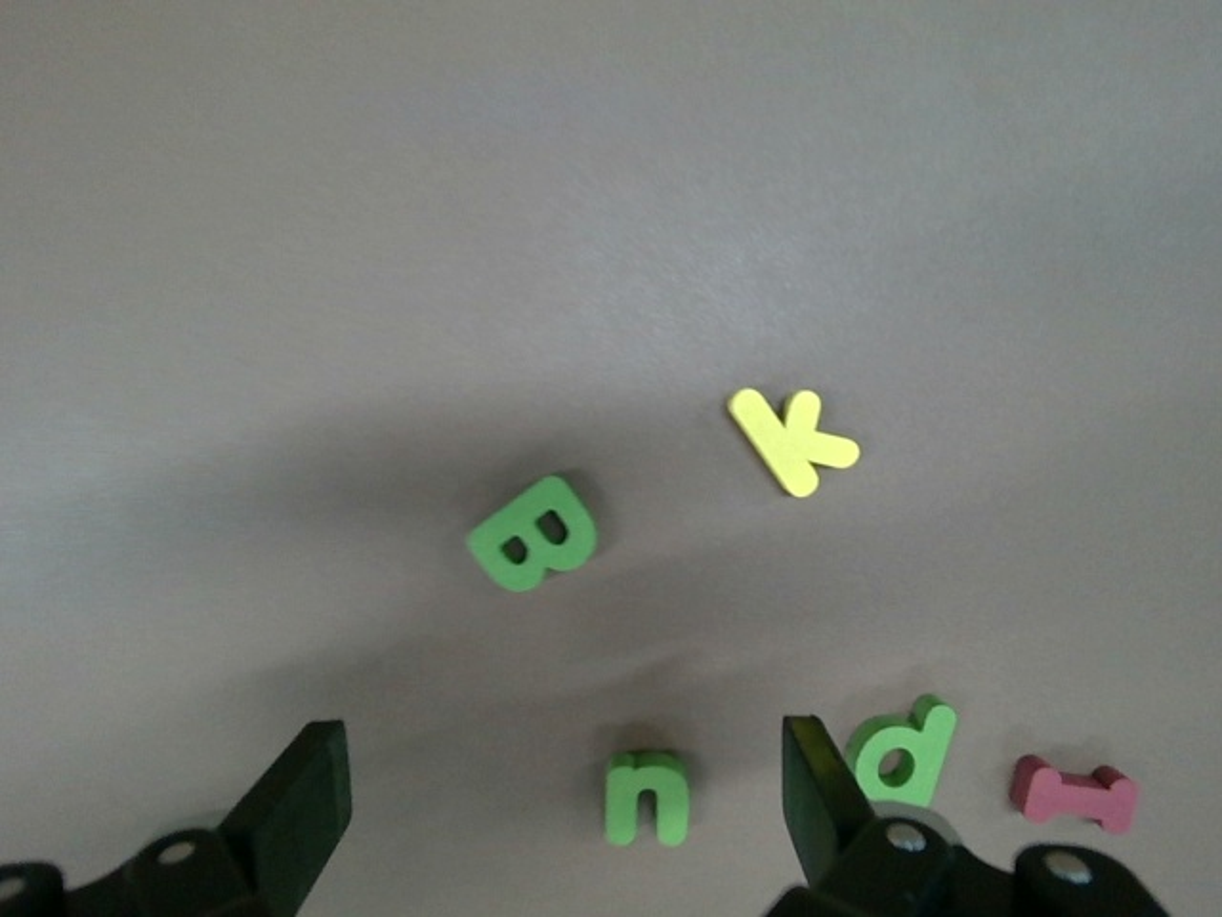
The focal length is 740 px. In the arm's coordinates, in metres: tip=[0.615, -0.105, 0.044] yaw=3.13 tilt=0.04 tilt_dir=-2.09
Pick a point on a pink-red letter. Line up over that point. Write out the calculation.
Pink-red letter: pixel (1074, 793)
Spot straight below the gripper: (572, 659)
Gap right in the picture ≈ 0.143 m
Gap up in the picture ≈ -0.041 m
Picture right, in the arm's axes = (cos(yaw), sin(yaw)) = (cos(3.13), sin(3.13)) = (-1.000, 0.012)
Picture up, in the arm's axes = (-sin(yaw), cos(yaw)) = (-0.012, -1.000)
Move = gap right * picture right + gap up * picture up = 0.143 * (-1.000, 0.012) + (-0.041) * (-0.012, -1.000) = (-0.143, 0.043) m
Target = tip + move = (0.615, -0.105) + (-0.143, 0.043) = (0.472, -0.062) m
Distance to move = sqrt((-0.143)^2 + 0.043^2) = 0.149 m
Lined up already (within 0.02 m)? 0.149 >= 0.02, so no
